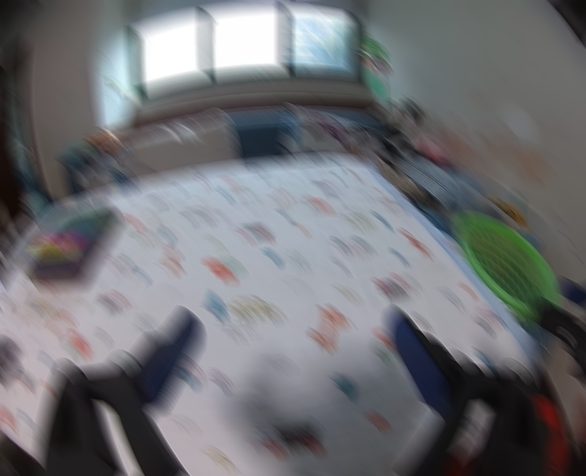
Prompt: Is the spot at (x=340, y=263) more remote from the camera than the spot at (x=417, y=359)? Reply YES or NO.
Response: YES

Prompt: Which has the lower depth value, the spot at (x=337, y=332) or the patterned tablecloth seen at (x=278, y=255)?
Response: The spot at (x=337, y=332) sits closer.

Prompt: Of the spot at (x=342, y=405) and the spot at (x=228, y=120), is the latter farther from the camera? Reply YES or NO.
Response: YES

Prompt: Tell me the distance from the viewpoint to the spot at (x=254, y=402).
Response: The spot at (x=254, y=402) sits about 16.4 centimeters away.

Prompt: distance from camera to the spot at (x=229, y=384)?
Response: 17.7 centimeters or so.

